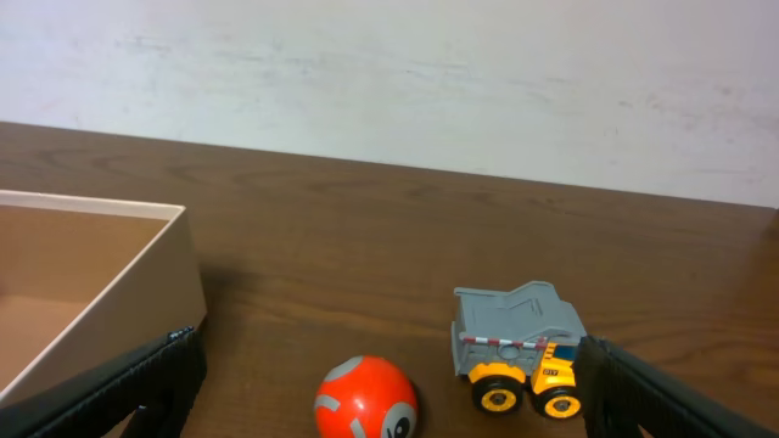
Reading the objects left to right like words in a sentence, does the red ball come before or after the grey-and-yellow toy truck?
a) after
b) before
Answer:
b
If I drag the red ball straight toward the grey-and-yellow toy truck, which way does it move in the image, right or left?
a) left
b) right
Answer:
b
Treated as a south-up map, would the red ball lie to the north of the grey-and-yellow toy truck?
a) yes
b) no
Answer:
a
